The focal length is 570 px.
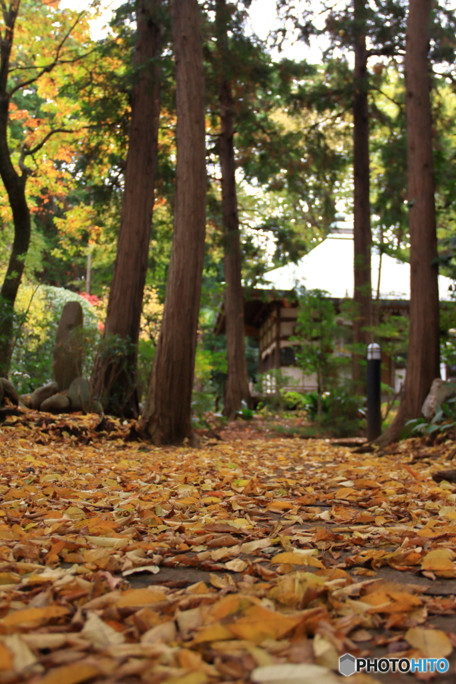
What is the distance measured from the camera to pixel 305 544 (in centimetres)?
227

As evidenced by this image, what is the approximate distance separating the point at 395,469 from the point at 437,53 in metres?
9.06

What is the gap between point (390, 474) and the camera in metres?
4.38

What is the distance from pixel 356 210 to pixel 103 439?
325 inches

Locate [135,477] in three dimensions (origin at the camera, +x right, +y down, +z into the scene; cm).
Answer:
(-62, 92, 386)

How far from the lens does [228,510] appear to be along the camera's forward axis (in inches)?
115

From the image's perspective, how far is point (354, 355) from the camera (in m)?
11.4

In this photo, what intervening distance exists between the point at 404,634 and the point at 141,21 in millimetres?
9598

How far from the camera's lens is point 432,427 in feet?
20.3

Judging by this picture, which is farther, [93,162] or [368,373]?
[93,162]

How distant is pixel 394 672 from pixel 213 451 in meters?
5.06

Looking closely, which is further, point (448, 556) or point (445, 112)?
point (445, 112)

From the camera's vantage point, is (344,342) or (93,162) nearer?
(93,162)

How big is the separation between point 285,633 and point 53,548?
1018 mm

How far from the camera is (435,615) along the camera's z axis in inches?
60.6

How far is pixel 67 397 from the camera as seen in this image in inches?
317

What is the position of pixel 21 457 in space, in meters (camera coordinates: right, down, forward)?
(-1.60, 0.90, 4.44)

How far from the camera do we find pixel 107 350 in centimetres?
776

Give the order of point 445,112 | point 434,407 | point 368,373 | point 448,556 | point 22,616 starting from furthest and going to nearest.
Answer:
point 445,112 > point 368,373 > point 434,407 > point 448,556 > point 22,616

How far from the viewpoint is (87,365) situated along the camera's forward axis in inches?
377

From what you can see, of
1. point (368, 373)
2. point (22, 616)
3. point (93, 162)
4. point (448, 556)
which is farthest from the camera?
point (93, 162)

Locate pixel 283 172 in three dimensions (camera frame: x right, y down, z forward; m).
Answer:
(1.41, -4.32, 14.58)

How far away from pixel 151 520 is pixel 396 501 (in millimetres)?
1485
